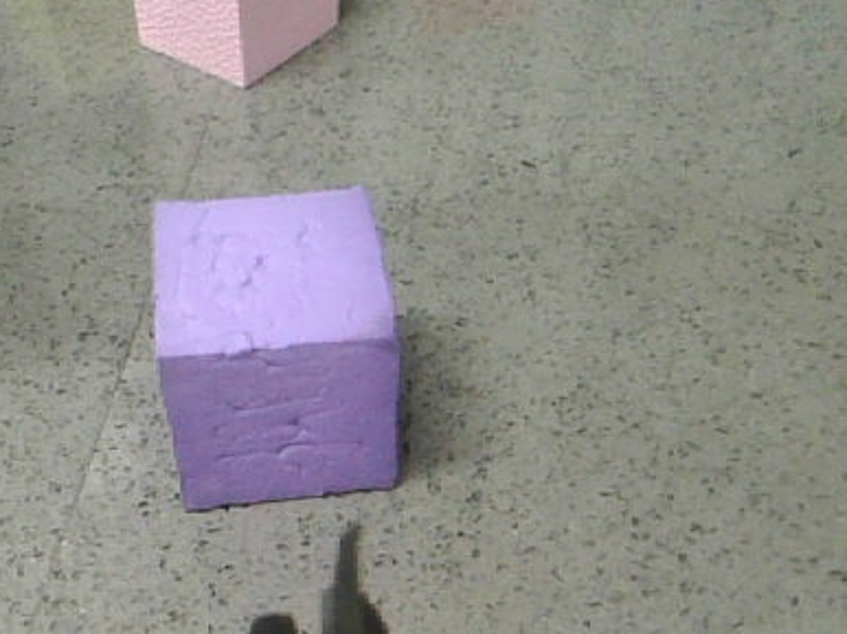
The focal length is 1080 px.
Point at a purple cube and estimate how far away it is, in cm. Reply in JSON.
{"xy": [273, 297], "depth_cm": 26.4}
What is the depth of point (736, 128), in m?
0.40
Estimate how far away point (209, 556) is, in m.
0.28
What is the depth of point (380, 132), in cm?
41.3
